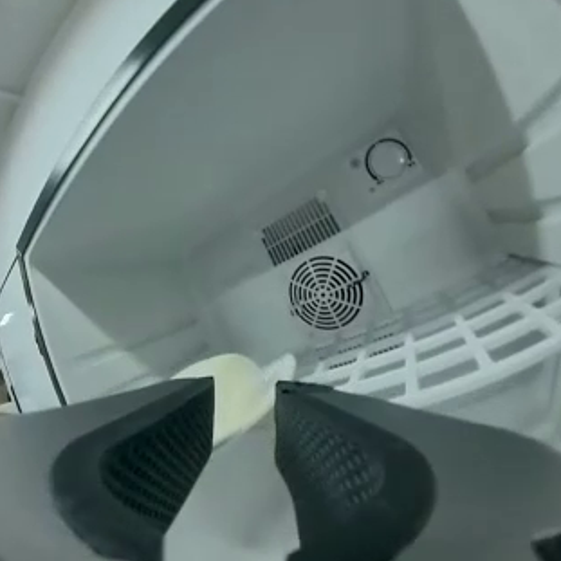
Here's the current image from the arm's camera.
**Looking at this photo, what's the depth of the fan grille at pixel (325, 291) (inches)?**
11.1 in

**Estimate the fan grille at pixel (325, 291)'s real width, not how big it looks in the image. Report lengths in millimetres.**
80 mm

